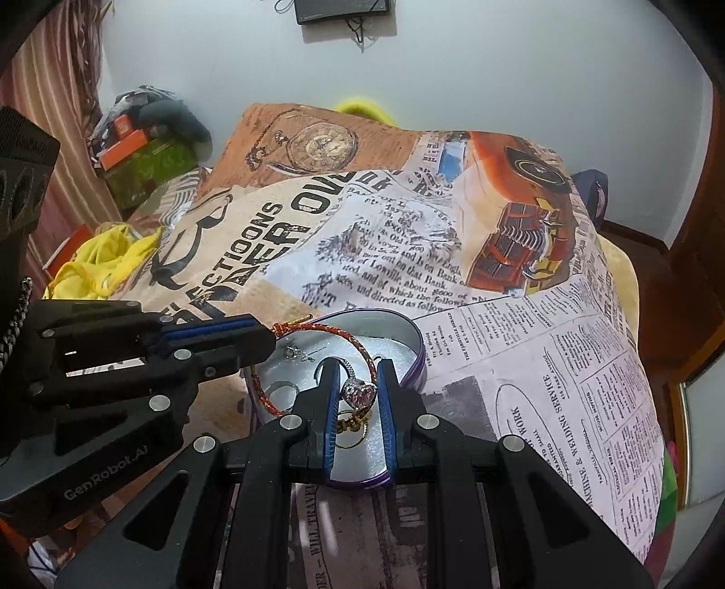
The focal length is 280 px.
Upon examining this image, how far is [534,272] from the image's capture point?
23.1 cm

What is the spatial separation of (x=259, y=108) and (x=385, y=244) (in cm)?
52.9

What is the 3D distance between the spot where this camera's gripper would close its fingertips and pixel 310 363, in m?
0.039

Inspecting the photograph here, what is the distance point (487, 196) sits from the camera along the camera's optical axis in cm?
37.3

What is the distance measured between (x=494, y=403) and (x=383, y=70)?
129.7 cm

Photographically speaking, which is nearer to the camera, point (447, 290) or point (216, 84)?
point (447, 290)

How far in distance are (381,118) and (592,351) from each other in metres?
1.252

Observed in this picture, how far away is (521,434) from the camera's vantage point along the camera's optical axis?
0.405 ft

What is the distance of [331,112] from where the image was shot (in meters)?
0.577

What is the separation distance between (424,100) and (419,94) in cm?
3.8

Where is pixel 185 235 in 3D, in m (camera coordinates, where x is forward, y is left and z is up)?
(0.255, 0.180, 0.069)

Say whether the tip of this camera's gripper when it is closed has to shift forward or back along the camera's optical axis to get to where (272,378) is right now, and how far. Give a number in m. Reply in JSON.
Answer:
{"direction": "forward", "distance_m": 0.022}

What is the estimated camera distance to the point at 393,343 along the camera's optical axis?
157 millimetres

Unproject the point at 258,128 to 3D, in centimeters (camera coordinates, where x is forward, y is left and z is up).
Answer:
(49.3, 20.2, 36.6)

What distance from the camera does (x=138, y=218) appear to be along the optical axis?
31.68 inches

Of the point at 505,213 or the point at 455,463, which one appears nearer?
the point at 455,463

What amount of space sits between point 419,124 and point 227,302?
1.246 m

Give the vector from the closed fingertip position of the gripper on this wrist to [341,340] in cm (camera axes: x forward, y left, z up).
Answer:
(3.8, 0.8, 1.2)

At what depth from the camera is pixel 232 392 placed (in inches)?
6.58

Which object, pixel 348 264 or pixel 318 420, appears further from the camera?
pixel 348 264

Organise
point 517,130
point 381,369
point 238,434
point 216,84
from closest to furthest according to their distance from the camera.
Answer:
point 381,369 < point 238,434 < point 517,130 < point 216,84

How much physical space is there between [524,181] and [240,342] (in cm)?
49.7

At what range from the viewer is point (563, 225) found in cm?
28.6

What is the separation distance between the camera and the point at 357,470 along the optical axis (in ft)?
0.359

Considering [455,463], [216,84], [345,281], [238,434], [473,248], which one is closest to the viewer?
[455,463]

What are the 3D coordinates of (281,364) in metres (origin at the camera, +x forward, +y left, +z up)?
(0.158, 0.042, -0.038)

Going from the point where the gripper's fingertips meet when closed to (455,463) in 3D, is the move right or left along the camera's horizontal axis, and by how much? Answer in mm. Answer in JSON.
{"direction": "right", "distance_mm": 25}
